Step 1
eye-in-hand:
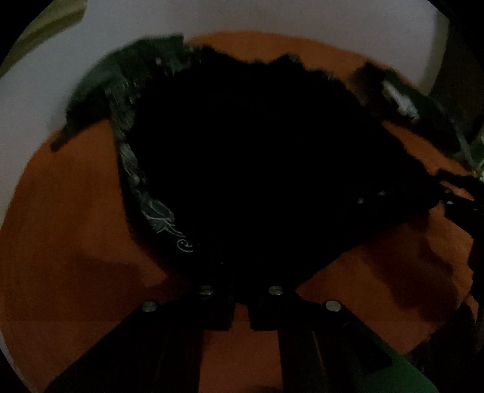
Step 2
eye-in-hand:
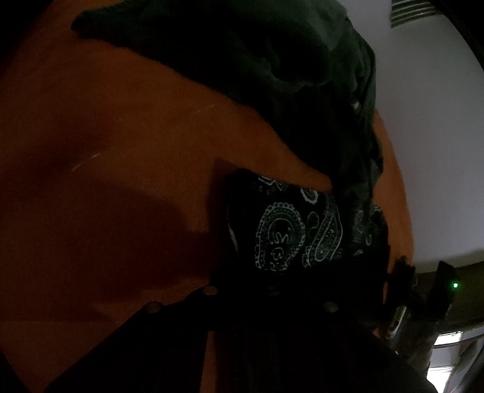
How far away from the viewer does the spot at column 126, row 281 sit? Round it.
About 0.09 metres.
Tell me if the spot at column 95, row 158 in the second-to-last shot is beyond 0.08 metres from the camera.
Yes.
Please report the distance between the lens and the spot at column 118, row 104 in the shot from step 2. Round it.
About 0.10 metres.
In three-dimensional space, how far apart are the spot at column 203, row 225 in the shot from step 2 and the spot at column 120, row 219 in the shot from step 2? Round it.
About 0.06 metres.
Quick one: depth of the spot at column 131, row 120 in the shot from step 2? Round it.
About 0.11 metres.
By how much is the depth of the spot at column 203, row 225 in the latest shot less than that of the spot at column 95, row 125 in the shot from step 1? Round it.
0.10 metres.
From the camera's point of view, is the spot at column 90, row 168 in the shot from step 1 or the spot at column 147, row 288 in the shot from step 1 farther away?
The spot at column 90, row 168 in the shot from step 1.
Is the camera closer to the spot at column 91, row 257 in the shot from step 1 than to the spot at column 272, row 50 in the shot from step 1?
Yes.
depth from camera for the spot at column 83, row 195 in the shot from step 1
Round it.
About 0.16 metres.
